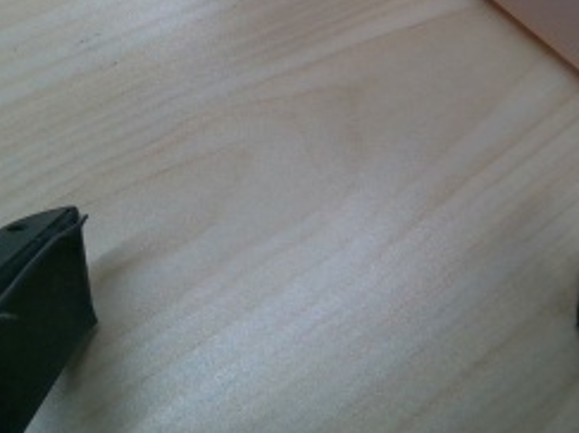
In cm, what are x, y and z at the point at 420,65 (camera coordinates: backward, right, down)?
(-12.5, 3.2, -3.7)

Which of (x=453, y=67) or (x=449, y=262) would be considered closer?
(x=449, y=262)

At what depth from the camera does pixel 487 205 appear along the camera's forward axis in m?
0.11

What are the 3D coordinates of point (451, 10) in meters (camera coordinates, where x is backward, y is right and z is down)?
(-0.133, 0.042, -0.054)

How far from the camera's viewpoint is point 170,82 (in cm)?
12.2

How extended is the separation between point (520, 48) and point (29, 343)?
12.4 cm

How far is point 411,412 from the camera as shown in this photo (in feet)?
0.31

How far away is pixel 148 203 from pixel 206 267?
0.02m

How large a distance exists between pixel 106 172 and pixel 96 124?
0.043ft

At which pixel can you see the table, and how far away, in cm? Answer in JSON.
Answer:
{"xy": [172, 122], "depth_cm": 11.7}

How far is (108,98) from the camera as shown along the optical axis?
0.12 m

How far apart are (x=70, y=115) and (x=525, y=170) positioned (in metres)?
0.10

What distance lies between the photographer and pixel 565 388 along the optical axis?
95 millimetres

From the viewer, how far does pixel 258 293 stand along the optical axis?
10.1 cm

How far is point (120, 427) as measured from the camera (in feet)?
0.30

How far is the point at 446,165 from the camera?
11.4cm

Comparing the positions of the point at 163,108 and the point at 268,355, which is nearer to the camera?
the point at 268,355

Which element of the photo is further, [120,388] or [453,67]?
[453,67]
